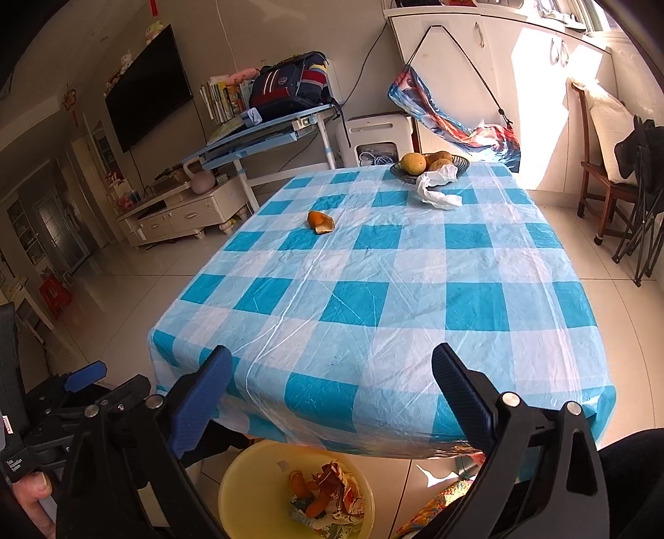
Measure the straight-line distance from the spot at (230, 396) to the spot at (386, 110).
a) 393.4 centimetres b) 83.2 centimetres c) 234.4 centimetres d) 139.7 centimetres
d
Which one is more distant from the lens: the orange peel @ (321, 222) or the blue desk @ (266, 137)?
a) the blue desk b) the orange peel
a
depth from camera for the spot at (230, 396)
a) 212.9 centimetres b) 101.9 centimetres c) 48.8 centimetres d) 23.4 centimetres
d
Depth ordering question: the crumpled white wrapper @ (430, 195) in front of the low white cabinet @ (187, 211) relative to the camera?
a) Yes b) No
a
